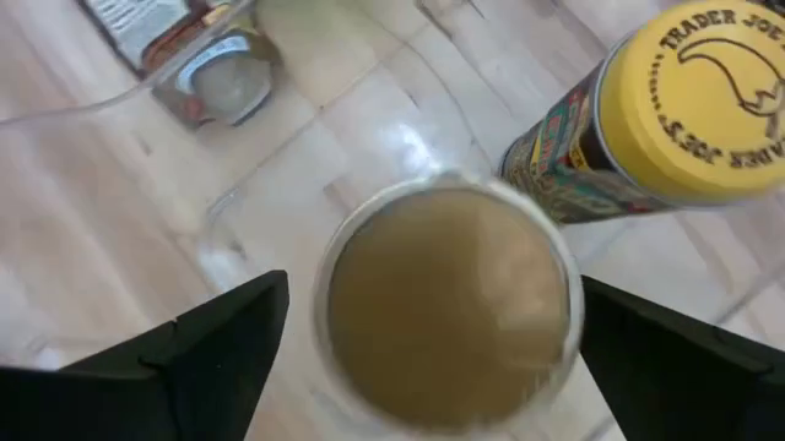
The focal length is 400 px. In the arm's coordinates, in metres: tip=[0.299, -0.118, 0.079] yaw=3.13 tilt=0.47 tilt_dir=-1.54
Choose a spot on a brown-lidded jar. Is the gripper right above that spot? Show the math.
Brown-lidded jar: at (448, 300)
Spot straight below the gripper: (431, 290)
Gap right in the picture ≈ 0.001 m
Gap up in the picture ≈ -0.001 m
Picture right, in the arm's axes = (cos(yaw), sin(yaw)) = (cos(3.13), sin(3.13)) = (-1.000, 0.012)
Picture up, in the arm's axes = (-sin(yaw), cos(yaw)) = (-0.012, -1.000)
Move = gap right * picture right + gap up * picture up = 0.001 * (-1.000, 0.012) + (-0.001) * (-0.012, -1.000) = (-0.001, 0.001) m
Target = tip + move = (0.299, -0.118) + (-0.001, 0.001) = (0.298, -0.117) m
Distance to move = sqrt((-0.001)^2 + 0.001^2) = 0.001 m
Lined up (within 0.02 m)? 0.001 < 0.02, so yes
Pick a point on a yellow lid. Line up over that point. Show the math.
Yellow lid: at (698, 104)
Spot straight below the gripper: (431, 290)
Gap right in the picture ≈ 0.058 m
Gap up in the picture ≈ 0.044 m
Picture right, in the arm's axes = (cos(yaw), sin(yaw)) = (cos(3.13), sin(3.13)) = (-1.000, 0.012)
Picture up, in the arm's axes = (-sin(yaw), cos(yaw)) = (-0.012, -1.000)
Move = gap right * picture right + gap up * picture up = 0.058 * (-1.000, 0.012) + 0.044 * (-0.012, -1.000) = (-0.059, -0.043) m
Target = tip + move = (0.299, -0.118) + (-0.059, -0.043) = (0.240, -0.161) m
Distance to move = sqrt((-0.059)^2 + (-0.043)^2) = 0.073 m
Lined up already (within 0.02 m)? 0.073 >= 0.02, so no
